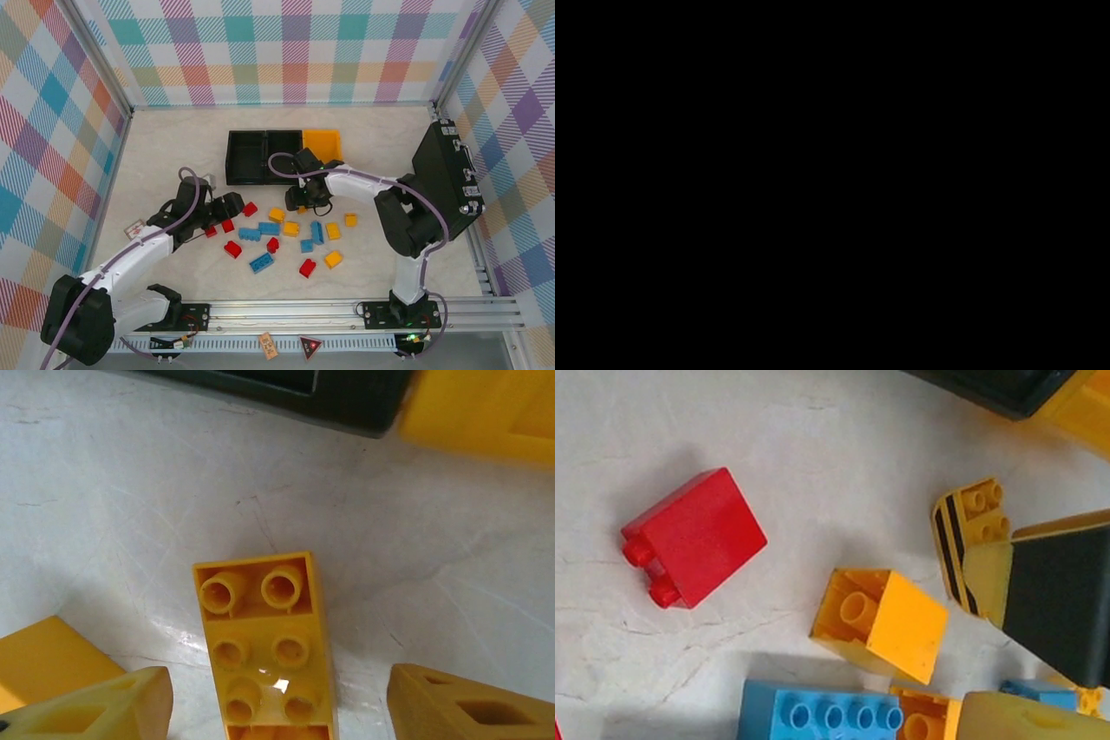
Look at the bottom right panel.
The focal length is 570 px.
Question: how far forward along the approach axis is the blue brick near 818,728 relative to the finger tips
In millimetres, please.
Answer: About 80 mm along the axis.

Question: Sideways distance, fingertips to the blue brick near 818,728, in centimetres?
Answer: Should be 2.4 cm to the right.

